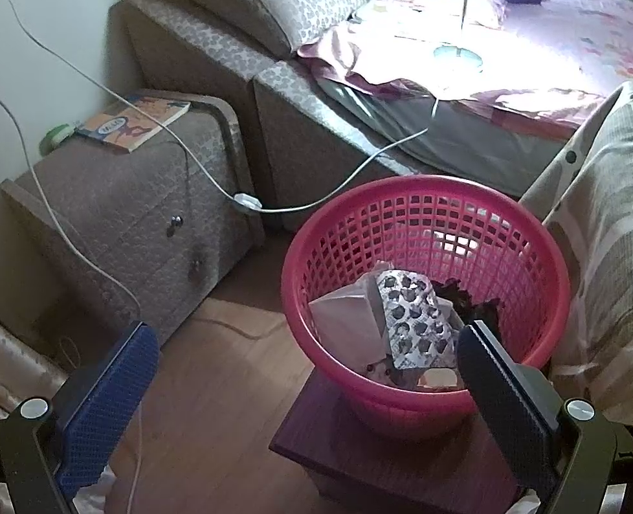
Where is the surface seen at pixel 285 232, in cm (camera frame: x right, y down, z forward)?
(-8.5, -6.6, 108.5)

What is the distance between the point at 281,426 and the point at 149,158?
0.543m

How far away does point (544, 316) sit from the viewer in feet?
0.844

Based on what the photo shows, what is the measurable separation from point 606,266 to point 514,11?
1197mm

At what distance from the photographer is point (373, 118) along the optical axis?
756 mm

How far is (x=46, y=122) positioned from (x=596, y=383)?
1.071m

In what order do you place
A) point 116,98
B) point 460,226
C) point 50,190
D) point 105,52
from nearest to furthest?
point 460,226
point 50,190
point 105,52
point 116,98

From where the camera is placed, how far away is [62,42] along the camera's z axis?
2.297 feet

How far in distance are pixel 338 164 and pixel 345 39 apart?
29.1cm

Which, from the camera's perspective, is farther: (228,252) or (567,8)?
(567,8)

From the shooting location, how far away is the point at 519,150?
0.652 metres

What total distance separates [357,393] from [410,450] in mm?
184

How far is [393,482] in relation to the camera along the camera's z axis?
1.096 ft

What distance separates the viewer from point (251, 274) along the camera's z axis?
1.022 metres

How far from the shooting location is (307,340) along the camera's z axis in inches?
9.69

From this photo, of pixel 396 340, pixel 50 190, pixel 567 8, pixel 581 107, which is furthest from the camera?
pixel 567 8

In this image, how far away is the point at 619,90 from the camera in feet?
1.137

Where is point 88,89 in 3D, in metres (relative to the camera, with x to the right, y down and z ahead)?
(-0.567, -0.406, 0.815)

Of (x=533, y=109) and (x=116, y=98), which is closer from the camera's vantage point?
(x=533, y=109)

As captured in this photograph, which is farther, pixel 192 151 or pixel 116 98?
pixel 116 98

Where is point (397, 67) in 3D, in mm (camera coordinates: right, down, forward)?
(164, -376, 725)

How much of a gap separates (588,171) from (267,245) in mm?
862

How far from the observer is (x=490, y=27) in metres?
0.875
